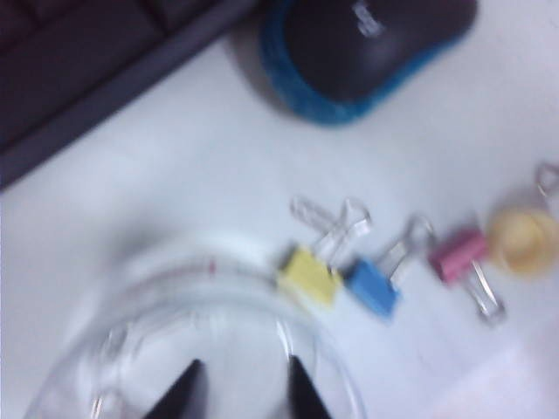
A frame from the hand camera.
[INFO] sideways and up-down gripper shift to the black-and-blue computer mouse: Right by 2.5 cm and up by 6.0 cm
[INFO] TCP to the black-and-blue computer mouse along tool axis: 8.0 cm
